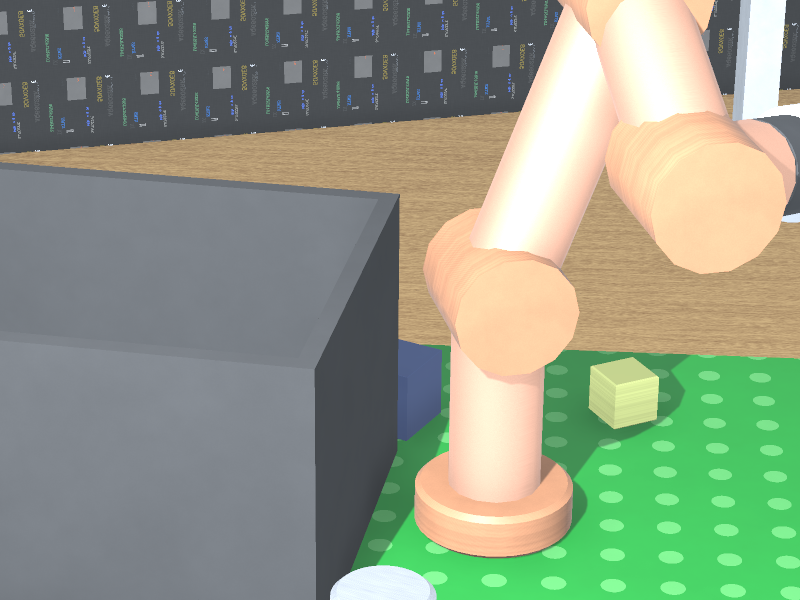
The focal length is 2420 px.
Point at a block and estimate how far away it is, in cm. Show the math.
Pixel: (623, 393)
Edge pixels: (589, 393), (657, 393)
Span in pixels = 657 − 589 = 68 px
True span ≈ 5.6 cm
Distance from the camera = focal length × true span ÷ span in pixels = 2420 × 5.6 ÷ 68 = 199.3 cm
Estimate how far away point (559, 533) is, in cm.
178.0
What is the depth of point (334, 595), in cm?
149.2
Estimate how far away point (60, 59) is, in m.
4.946
